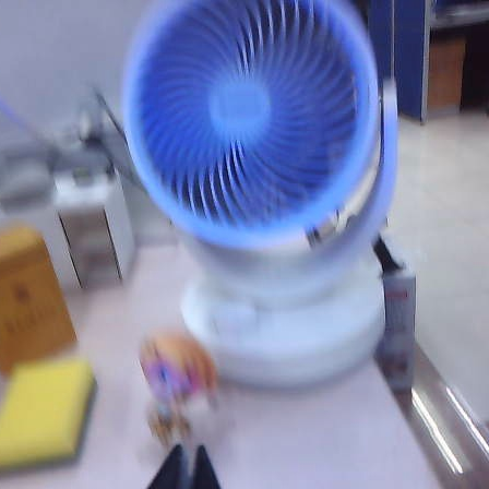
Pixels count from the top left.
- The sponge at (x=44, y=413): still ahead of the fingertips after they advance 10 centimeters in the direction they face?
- Yes.
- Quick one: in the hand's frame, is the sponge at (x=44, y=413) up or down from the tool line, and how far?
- Down by 24.5 centimeters.
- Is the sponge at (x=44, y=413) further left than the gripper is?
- Yes.
